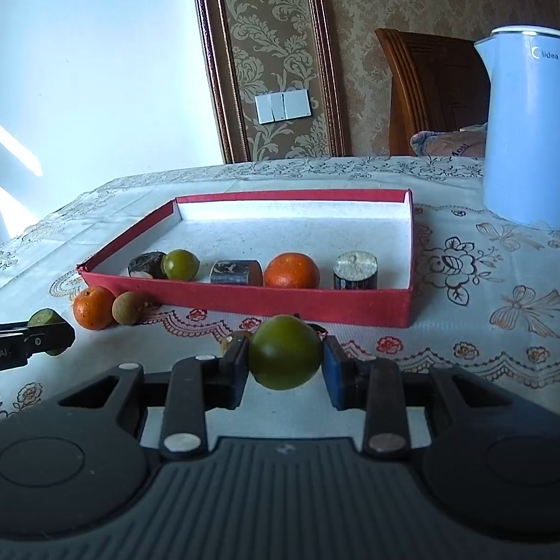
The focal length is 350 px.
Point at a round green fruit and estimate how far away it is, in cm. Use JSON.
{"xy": [286, 348], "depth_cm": 12.8}
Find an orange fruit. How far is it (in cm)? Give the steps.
Location: (291, 270)
Opposite edges: (265, 270), (318, 270)
Size in pixels = 318 - 265 = 53 px
Physical size ≈ 4.1 cm
Depth = focal length · physical size / size in pixels = 350 · 4.1 / 53 = 27.1 cm
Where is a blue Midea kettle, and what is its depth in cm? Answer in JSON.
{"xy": [541, 168], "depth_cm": 30.2}
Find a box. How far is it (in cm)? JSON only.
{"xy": [322, 223], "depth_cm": 39.6}
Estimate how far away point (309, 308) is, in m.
0.247
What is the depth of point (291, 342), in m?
0.129
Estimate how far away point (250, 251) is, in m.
0.367
